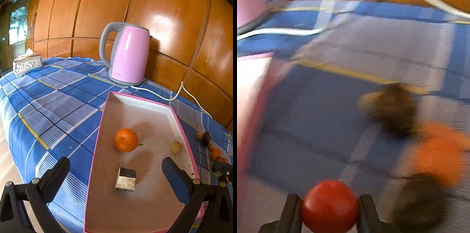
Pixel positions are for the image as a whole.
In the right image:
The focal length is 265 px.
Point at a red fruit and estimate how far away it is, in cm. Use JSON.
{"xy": [329, 207], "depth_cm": 10.0}
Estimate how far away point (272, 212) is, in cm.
19.5
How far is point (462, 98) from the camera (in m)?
0.249
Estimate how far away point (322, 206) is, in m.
0.100
